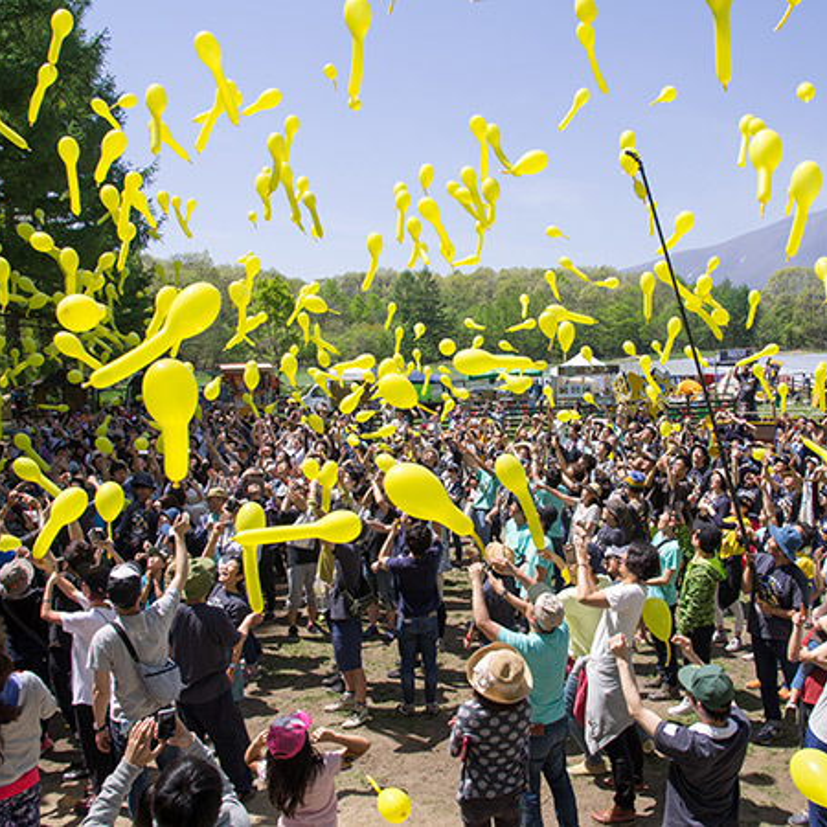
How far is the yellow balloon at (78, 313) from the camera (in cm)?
253.5
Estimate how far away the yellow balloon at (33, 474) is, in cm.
476.0
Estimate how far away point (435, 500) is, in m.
2.453
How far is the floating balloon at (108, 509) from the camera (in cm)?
389.6
